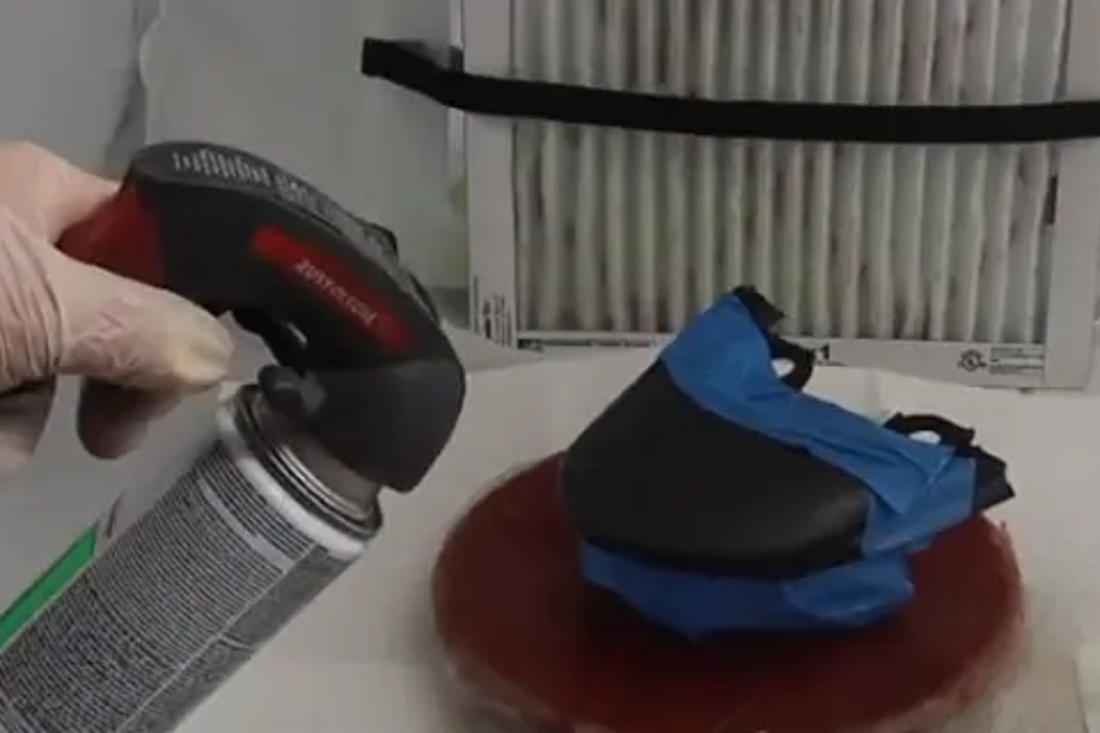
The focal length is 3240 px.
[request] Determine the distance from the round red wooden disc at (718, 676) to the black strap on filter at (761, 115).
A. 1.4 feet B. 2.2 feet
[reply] A
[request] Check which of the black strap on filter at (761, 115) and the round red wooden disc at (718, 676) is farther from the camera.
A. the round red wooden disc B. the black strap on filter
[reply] B
